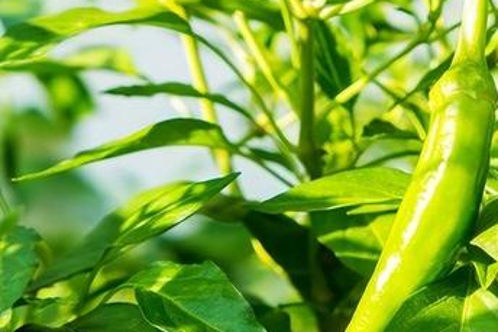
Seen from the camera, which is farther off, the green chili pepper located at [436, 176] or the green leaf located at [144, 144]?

green leaf

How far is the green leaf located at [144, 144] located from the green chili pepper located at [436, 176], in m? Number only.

0.167

